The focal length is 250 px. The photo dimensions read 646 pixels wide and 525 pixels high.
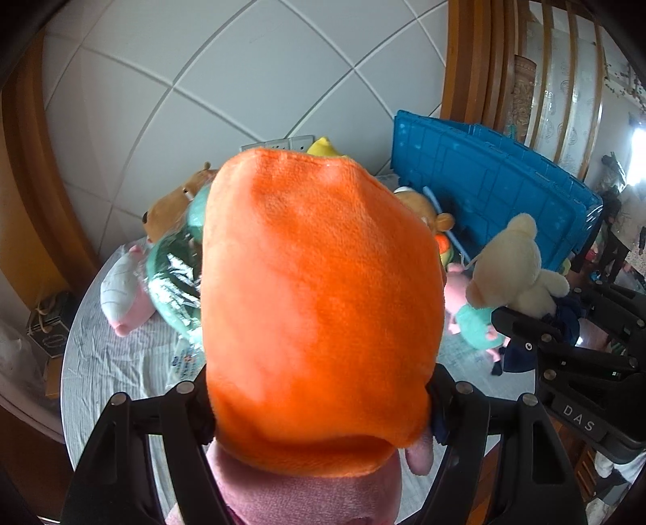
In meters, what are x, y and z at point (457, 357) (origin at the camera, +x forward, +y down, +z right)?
(0.385, 0.153, 0.244)

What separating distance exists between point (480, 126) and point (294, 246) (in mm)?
1002

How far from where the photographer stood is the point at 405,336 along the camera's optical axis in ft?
0.223

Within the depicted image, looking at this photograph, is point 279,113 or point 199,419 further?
point 279,113

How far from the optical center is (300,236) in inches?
2.56

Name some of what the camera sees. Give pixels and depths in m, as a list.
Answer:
- orange-dressed pink plush (319, 307): 0.063 m

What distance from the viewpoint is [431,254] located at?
0.078 meters

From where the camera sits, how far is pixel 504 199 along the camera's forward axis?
37.2 centimetres

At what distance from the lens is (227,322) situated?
0.068 metres

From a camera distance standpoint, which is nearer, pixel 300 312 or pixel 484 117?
pixel 300 312

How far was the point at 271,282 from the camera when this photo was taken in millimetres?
64

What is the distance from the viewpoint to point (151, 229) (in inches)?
20.89

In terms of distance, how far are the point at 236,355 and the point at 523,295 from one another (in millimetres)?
145

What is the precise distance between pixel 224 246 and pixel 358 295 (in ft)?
0.130

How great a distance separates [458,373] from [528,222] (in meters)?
0.352

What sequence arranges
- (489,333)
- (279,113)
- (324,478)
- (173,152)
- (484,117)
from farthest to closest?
(484,117) → (279,113) → (173,152) → (489,333) → (324,478)

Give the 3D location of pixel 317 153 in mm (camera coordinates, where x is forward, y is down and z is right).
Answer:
(526, -277, -11)

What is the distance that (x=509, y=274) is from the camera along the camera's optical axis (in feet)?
0.344
